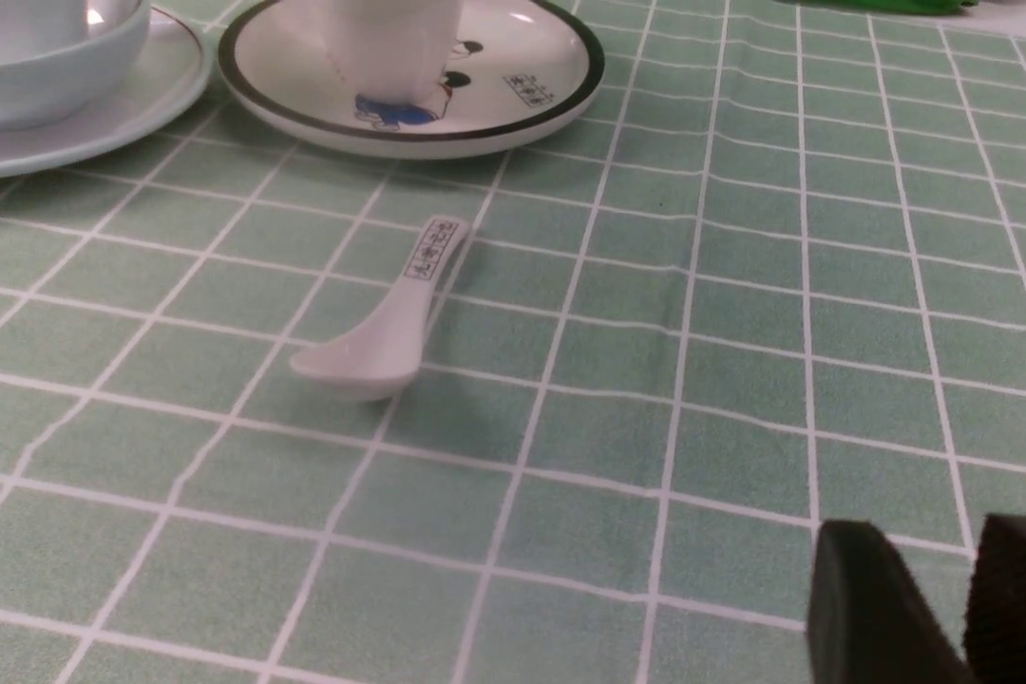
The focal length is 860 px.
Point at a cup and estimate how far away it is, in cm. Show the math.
Pixel: (389, 36)
Edges: (327, 52), (450, 52)
Size in pixels = 450 − 327 = 123 px
True size ≈ 6.0 cm
Depth = focal length × true size / size in pixels = 860 × 6.0 / 123 = 42.0 cm
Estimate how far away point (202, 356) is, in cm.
30.5
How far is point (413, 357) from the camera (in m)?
0.296
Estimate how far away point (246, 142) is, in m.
0.406
